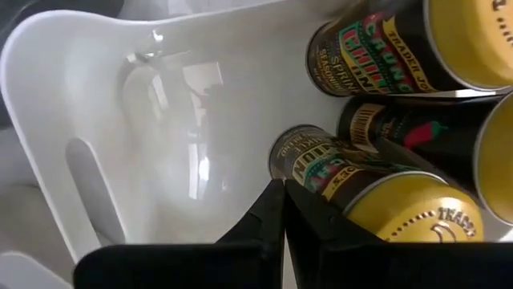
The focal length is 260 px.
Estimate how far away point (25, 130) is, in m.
0.082
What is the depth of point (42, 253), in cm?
11.8
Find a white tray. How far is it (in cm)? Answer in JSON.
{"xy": [95, 95], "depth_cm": 12.3}
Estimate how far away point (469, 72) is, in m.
0.075
